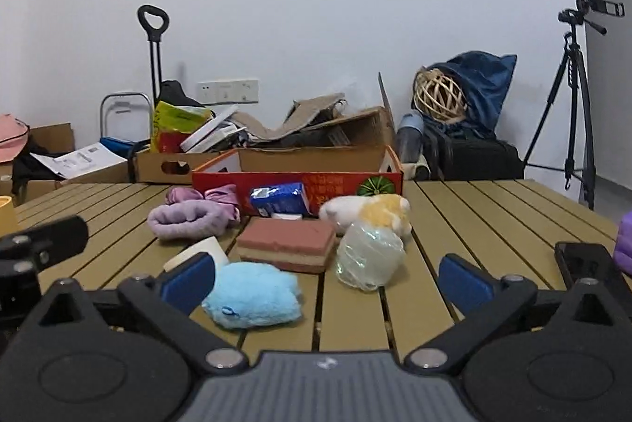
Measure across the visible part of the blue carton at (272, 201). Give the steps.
Actual span ≈ 7.7 cm
Edges: (250, 203), (304, 199)
Span in pixels = sqrt((304 - 250)^2 + (203 - 199)^2) = 54 px
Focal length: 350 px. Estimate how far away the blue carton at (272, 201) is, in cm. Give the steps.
Depth = focal length * actual span / span in pixels = 350 * 7.7 / 54 = 49.9 cm
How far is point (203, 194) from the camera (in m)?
0.527
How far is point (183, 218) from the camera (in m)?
0.419
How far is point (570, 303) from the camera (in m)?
0.066
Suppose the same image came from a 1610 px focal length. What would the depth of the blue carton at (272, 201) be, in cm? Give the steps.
Depth = focal length * actual span / span in pixels = 1610 * 7.7 / 54 = 229.6 cm
